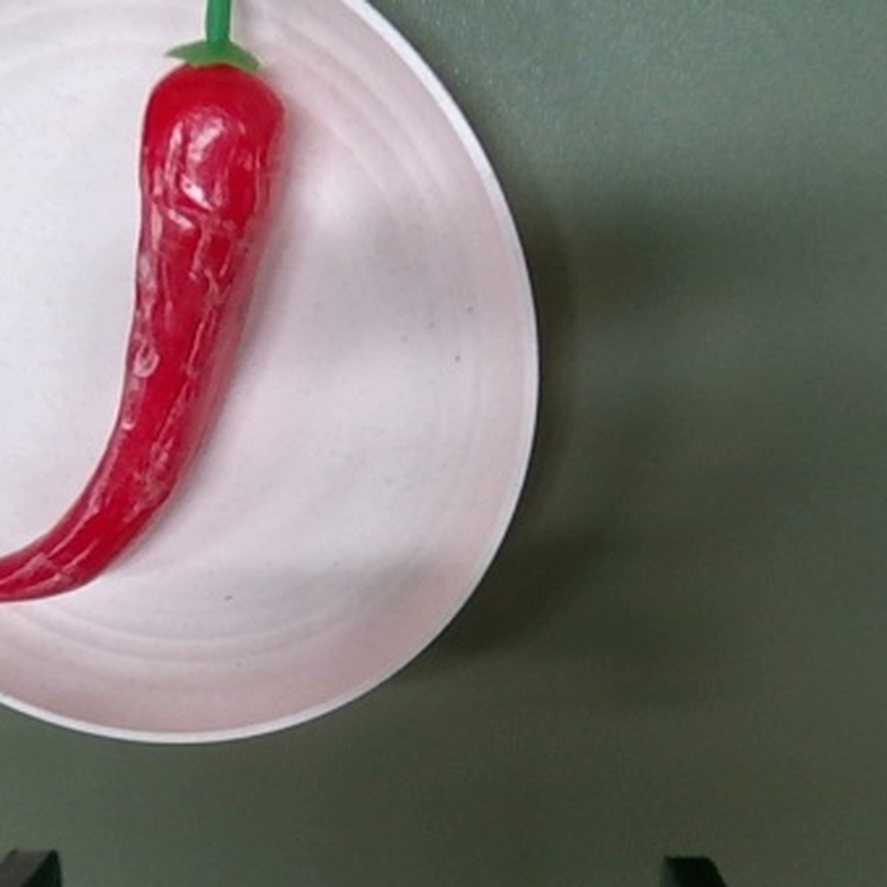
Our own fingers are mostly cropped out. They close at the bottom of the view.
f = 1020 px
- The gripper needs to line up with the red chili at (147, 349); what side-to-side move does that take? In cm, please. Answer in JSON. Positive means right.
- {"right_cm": -5.3}
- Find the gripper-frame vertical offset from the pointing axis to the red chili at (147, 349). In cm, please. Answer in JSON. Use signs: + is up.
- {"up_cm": 8.9}
